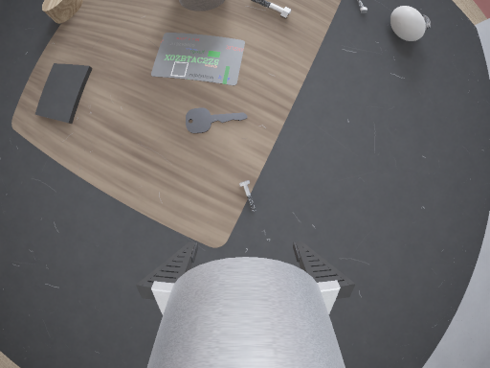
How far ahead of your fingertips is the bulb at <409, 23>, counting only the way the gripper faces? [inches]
4.8 in from the fingertips.
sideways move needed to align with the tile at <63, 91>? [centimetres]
19.7 cm to the left, approximately.
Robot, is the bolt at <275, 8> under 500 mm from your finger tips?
Yes
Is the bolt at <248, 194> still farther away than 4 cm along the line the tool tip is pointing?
Yes
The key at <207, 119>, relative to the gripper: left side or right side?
Looks like left.
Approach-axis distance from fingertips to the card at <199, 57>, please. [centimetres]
10.6 cm forward.
